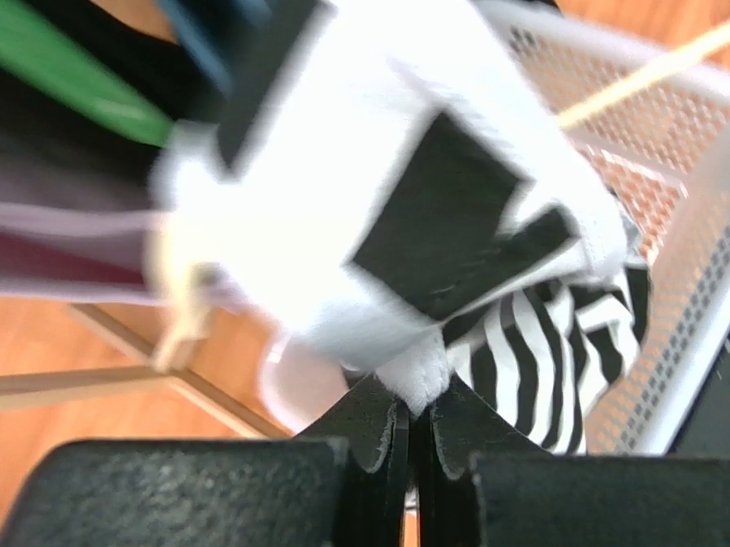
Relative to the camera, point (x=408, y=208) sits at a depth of 8.7 centimeters.
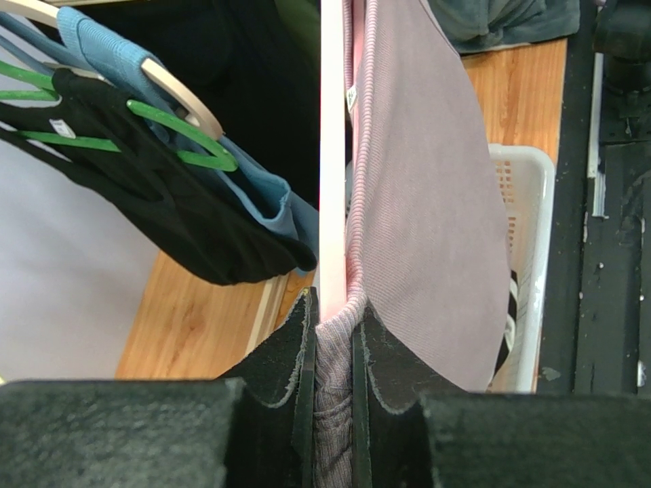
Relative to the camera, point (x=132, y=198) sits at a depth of 49.8 centimeters.
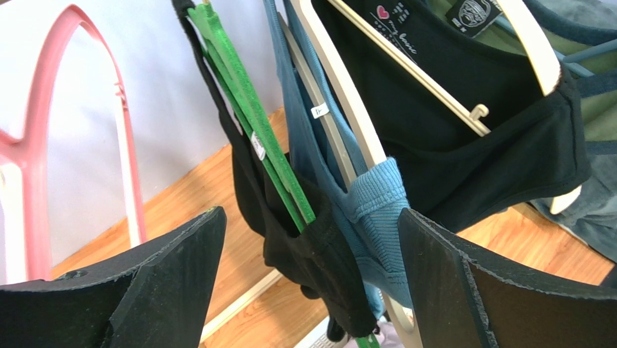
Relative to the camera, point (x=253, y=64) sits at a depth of 64.5 centimeters.
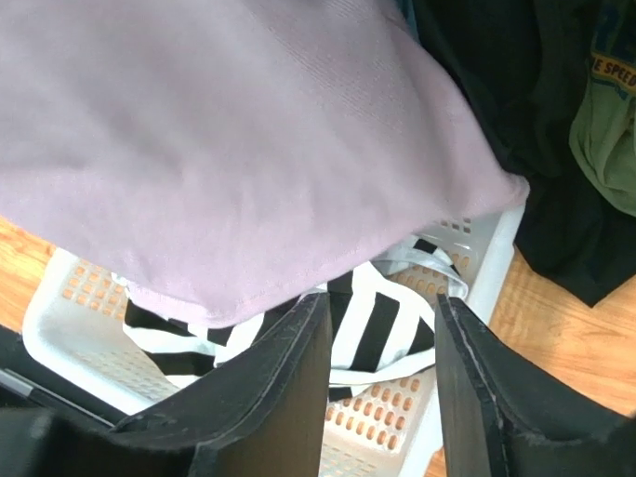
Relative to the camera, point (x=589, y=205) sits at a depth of 44.7 centimeters.
